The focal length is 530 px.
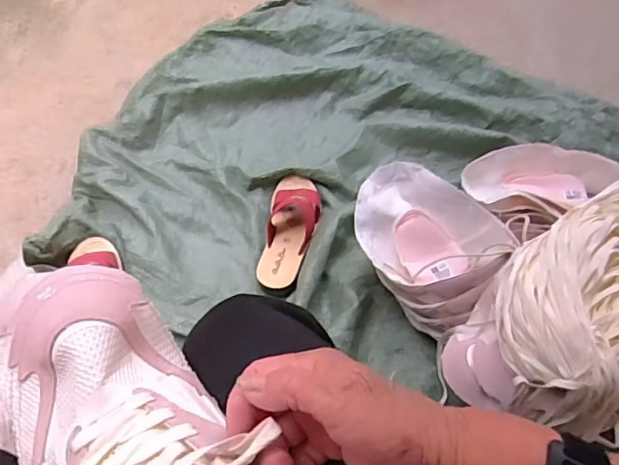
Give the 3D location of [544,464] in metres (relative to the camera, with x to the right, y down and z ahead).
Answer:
(0.111, 0.110, 0.258)

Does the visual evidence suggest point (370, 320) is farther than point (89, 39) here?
No

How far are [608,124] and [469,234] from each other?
484 mm

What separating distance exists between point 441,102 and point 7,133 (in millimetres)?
834

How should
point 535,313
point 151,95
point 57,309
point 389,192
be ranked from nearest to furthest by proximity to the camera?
point 57,309 < point 535,313 < point 389,192 < point 151,95

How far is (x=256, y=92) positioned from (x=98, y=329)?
809 mm

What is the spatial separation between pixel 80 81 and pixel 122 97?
0.102 metres

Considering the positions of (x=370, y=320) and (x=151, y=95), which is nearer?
(x=370, y=320)

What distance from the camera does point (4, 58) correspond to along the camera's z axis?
3.626 ft

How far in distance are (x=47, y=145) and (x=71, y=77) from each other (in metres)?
0.184

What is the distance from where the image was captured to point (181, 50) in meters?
1.124

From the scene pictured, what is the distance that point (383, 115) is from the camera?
1072 millimetres

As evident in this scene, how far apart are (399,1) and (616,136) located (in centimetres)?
60.9

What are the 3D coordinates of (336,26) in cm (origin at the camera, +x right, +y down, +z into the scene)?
(5.6, -43.7, 114.0)

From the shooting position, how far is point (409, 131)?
3.315 feet

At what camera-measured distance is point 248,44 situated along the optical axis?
1137 millimetres

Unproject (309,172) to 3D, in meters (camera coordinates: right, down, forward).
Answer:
(0.000, -0.106, 0.957)

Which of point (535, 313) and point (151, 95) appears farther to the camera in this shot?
point (151, 95)

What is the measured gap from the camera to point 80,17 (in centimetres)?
118.7

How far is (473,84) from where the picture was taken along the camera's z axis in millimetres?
1110

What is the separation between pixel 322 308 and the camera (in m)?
0.854

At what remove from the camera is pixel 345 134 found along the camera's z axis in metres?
1.042

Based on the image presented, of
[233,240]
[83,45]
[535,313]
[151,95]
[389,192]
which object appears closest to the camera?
[535,313]
